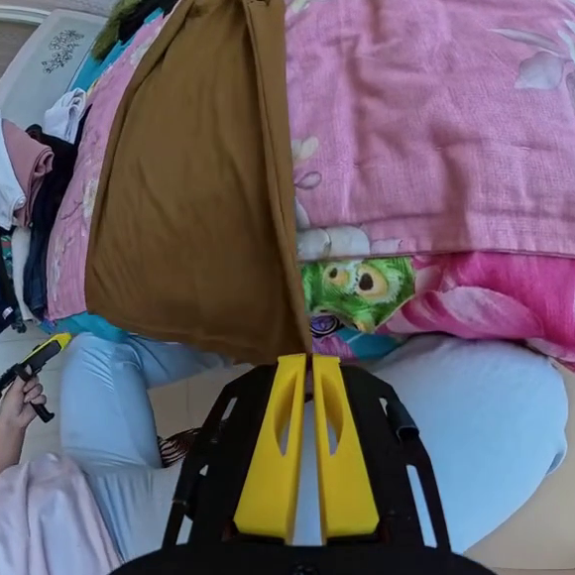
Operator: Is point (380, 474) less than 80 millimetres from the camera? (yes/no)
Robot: Yes
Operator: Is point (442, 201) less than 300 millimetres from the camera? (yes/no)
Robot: Yes
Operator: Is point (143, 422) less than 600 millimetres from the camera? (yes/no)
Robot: Yes
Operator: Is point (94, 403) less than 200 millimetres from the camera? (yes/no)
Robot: No
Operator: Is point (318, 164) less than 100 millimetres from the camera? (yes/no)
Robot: No
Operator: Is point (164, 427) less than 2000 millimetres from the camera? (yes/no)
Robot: Yes
